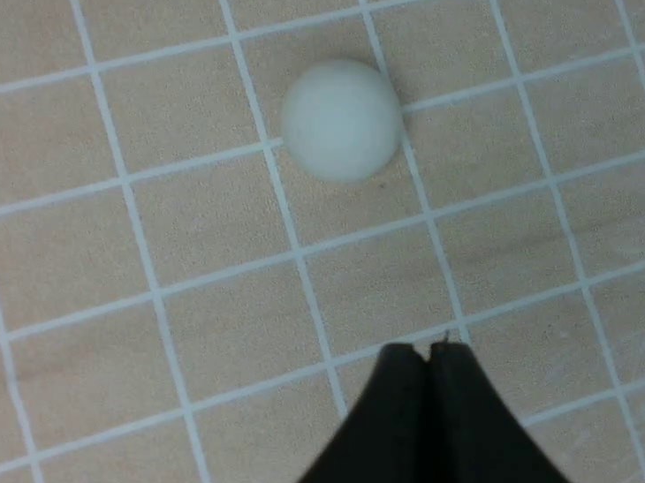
What does the white ball at pixel 339,116 measure across?
A) 4 cm
B) 2 cm
C) 7 cm
Answer: A
How far is the white ball at pixel 339,116 from me, looking through this camera?
A) 25 cm
B) 74 cm
C) 14 cm
D) 43 cm
Answer: A
